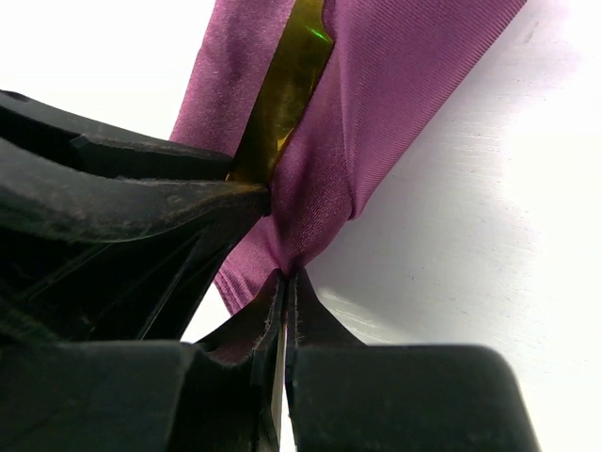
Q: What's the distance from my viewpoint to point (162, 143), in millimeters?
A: 115
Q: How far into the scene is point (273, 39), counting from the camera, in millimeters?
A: 118
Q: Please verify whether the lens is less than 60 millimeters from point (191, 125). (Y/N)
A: N.
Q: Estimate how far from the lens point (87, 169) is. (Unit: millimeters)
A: 94
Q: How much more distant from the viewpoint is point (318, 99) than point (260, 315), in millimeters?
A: 22
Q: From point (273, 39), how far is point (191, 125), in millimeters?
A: 46
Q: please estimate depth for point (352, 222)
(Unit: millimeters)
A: 132
